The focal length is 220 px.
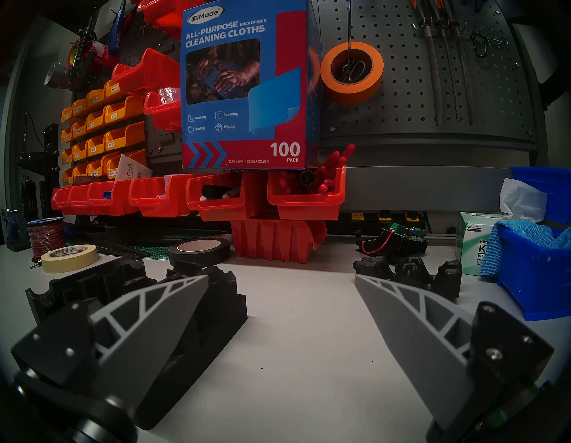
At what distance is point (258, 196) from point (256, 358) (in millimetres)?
239

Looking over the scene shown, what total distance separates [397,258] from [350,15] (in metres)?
0.48

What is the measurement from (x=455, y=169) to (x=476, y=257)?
0.17 metres

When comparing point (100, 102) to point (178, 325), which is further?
point (100, 102)

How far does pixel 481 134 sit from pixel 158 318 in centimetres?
53.8

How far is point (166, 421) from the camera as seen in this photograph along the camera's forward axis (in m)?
0.10

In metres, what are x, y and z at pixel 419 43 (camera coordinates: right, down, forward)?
(0.271, -0.347, 0.348)

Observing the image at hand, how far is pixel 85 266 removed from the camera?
34.9 centimetres

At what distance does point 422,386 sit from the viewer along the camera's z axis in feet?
0.20

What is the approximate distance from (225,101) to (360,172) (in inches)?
10.52

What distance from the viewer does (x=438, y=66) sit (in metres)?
0.34

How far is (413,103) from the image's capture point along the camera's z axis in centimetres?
37.7

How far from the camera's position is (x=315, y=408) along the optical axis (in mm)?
116

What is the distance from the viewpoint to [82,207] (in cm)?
43.2

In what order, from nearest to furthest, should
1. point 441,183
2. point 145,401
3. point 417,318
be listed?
1. point 417,318
2. point 145,401
3. point 441,183

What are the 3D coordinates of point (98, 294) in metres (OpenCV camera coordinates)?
(-0.171, 0.070, 0.176)

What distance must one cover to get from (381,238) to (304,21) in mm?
320

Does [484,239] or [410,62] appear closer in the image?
[484,239]

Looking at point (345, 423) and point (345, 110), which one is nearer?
point (345, 423)

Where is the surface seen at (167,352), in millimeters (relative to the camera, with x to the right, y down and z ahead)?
(-42, 49, 73)

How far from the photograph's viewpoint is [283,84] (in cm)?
24.7

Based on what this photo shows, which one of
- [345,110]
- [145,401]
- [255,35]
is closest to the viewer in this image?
[145,401]

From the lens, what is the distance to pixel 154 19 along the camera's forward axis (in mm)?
359
